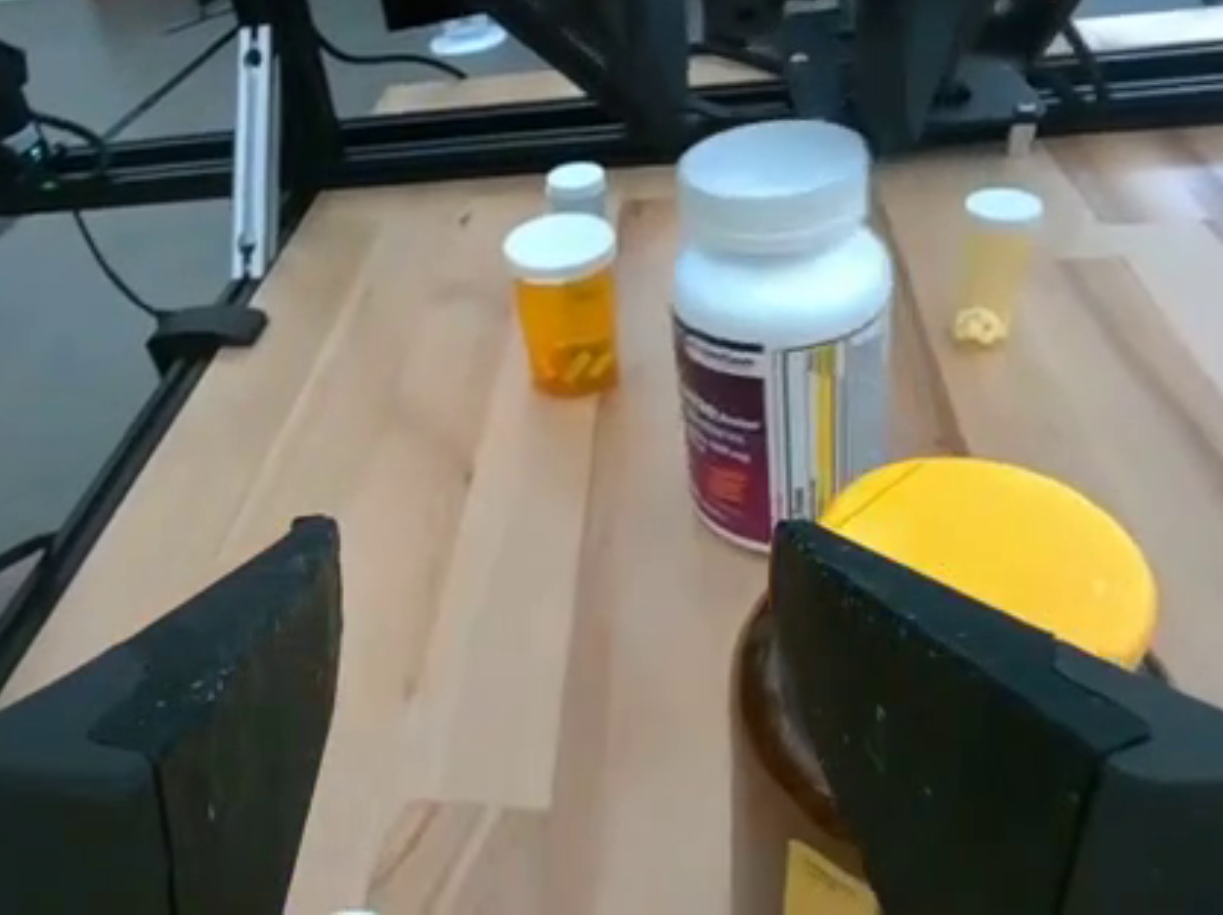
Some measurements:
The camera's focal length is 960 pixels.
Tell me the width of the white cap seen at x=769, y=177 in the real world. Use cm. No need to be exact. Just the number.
5
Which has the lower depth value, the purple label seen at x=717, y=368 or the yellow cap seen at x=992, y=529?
yellow cap
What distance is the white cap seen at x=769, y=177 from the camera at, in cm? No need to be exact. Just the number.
26
